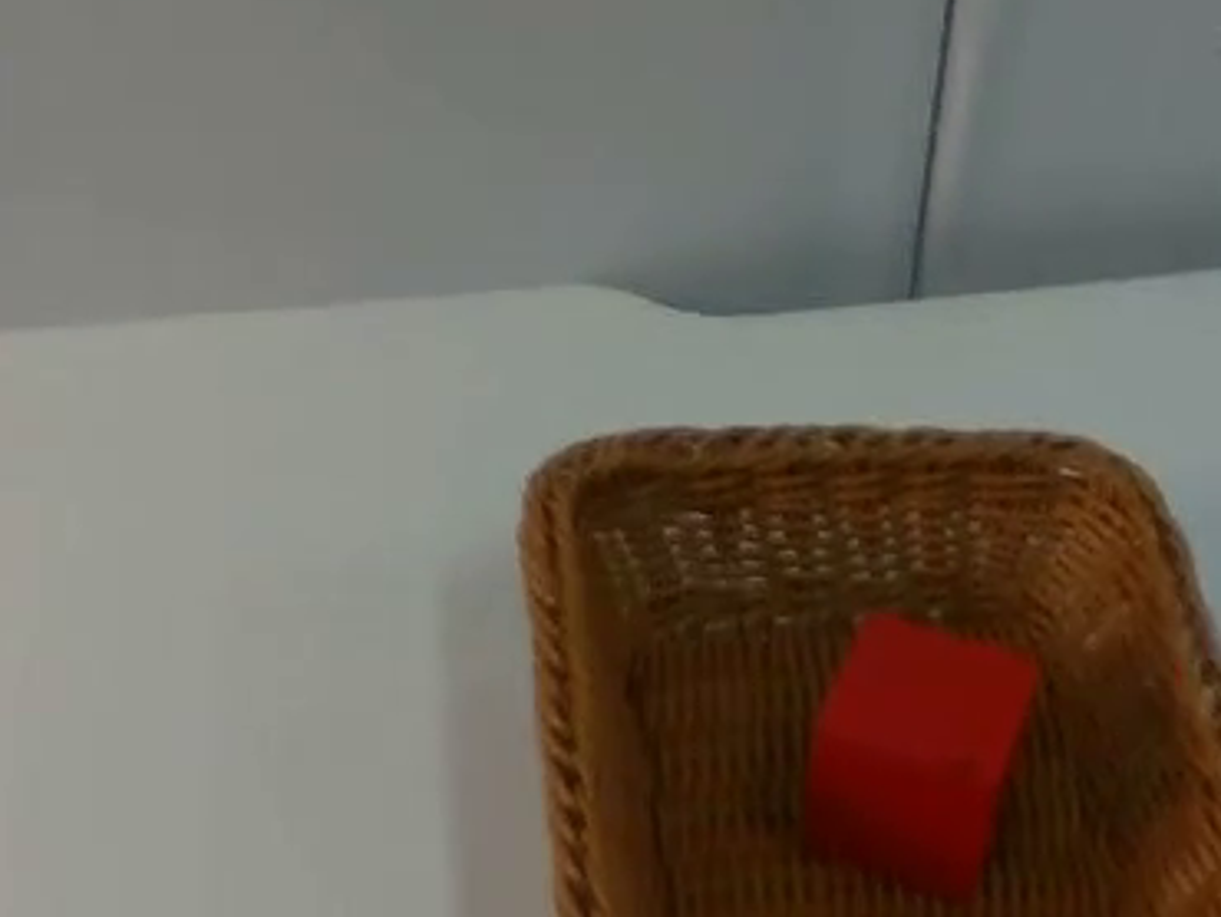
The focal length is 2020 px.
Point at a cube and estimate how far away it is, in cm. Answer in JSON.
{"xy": [922, 753], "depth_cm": 50.3}
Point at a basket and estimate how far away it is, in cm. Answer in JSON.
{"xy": [575, 859], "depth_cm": 47.4}
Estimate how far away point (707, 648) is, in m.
0.60
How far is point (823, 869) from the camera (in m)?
0.54
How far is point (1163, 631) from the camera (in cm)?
56.1
